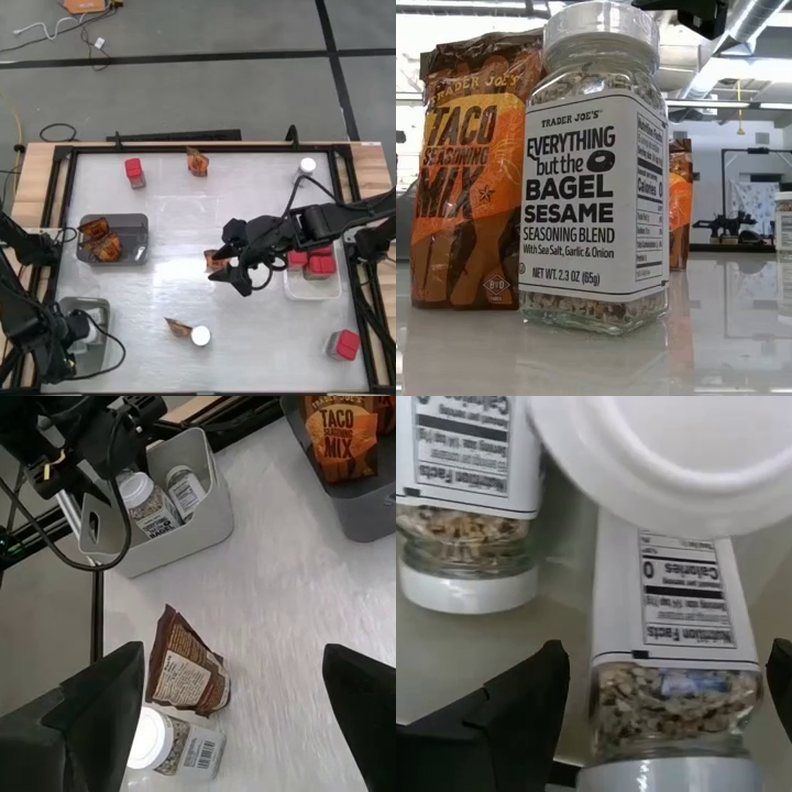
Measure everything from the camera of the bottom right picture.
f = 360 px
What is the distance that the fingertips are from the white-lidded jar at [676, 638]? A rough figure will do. Looks like 3cm.
